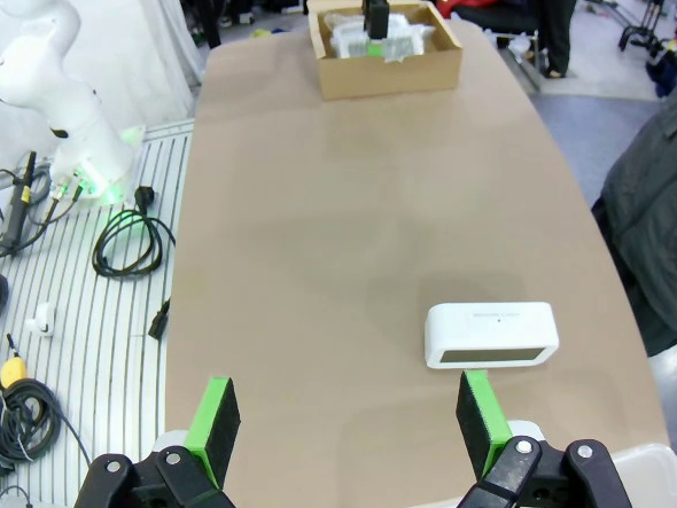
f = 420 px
> How much farther into the scene does the surface at (119, 408) lie than the surface at (409, 421)? (Unit: m)
0.153 m
> Tell me the distance from the viewpoint to the surface at (546, 76). (Unit: m)
2.212 m
> Checking: how far is the surface at (560, 236) from my camera right now? (Unit: m)
0.517 m
> is the surface at (613, 69) behind the surface at (359, 470) depth-wise
yes
